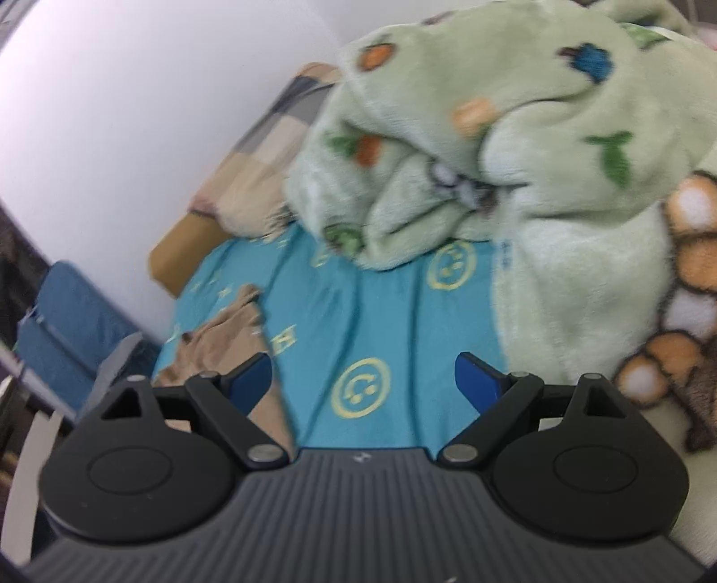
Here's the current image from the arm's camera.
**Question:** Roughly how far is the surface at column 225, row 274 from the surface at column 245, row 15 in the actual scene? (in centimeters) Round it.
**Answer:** around 96cm

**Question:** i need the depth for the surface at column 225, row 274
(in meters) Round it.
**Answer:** around 0.88m

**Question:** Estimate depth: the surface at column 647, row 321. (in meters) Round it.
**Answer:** around 0.13m

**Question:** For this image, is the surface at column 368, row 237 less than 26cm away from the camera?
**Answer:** no

